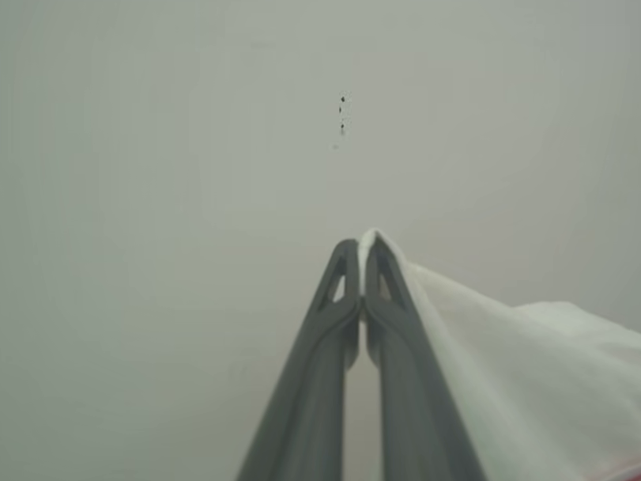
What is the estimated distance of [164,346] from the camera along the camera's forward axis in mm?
397

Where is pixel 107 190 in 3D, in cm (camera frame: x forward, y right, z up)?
(43.9, -22.6, 5.4)

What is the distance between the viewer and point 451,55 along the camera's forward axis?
17.26 inches

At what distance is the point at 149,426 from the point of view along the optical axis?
386 millimetres

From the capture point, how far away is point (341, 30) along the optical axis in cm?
42.7

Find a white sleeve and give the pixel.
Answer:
(543, 379)

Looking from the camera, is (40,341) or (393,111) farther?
(393,111)

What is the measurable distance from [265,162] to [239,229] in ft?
0.27

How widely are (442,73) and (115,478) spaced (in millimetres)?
547

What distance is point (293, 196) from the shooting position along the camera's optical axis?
46.6cm

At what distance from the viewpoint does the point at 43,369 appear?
369mm

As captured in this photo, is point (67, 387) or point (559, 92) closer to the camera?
point (67, 387)

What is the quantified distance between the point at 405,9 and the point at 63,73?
0.37m

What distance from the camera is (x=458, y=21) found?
0.43 metres

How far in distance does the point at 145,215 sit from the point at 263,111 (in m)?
0.17

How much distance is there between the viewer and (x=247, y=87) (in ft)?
1.43

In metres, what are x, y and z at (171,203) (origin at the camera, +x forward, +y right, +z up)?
(0.449, -0.164, 0.041)
